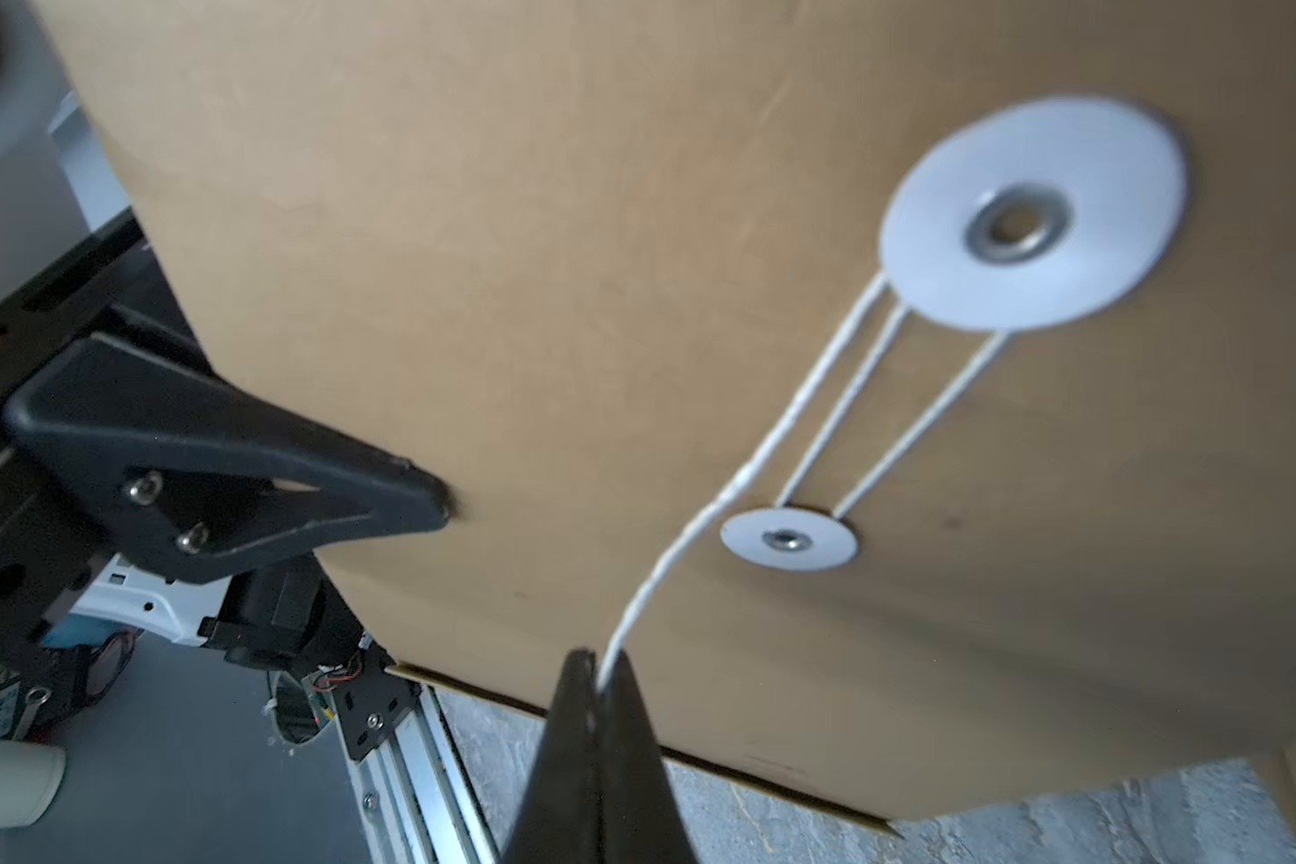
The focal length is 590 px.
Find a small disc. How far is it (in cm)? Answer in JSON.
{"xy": [754, 540], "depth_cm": 11.2}
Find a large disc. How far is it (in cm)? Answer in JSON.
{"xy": [1100, 268], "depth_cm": 5.5}
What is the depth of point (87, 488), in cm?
13.1
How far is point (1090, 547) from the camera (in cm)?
8.9
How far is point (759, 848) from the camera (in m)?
0.34
